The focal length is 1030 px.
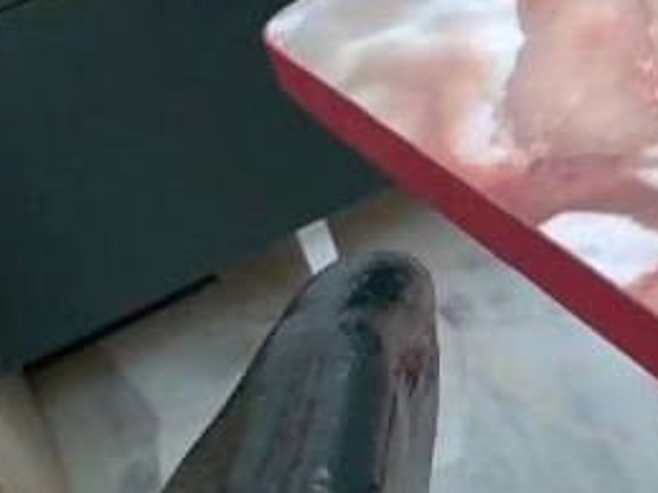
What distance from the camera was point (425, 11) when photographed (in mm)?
312

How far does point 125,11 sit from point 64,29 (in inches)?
2.13

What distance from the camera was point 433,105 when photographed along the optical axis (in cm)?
26.8

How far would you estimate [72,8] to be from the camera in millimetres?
973

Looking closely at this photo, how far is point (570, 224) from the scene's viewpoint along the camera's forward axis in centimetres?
21.9

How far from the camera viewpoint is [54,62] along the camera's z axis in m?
0.988

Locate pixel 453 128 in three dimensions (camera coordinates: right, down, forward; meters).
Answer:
(0.031, -0.029, 0.258)

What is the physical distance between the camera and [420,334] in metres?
0.080

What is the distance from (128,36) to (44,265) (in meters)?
0.242

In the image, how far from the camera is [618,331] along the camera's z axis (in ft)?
0.678

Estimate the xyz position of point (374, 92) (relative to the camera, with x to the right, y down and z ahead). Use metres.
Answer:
(0.012, -0.040, 0.283)

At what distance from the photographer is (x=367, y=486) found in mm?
61

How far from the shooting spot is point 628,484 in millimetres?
1031

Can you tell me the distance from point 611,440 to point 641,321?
94.0 cm

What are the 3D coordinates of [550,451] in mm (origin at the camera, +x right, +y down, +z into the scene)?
(238, 224, 1099)
